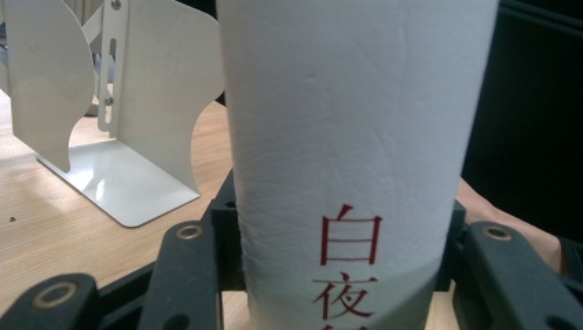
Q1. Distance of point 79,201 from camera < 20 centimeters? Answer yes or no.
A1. No

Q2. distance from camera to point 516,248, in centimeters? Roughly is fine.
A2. 6 centimeters

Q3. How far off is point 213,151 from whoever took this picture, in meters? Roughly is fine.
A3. 0.42 meters

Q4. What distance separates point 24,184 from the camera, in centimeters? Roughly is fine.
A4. 25 centimeters

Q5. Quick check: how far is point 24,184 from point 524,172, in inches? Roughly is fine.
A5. 41 inches

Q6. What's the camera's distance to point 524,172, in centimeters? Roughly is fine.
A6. 83 centimeters

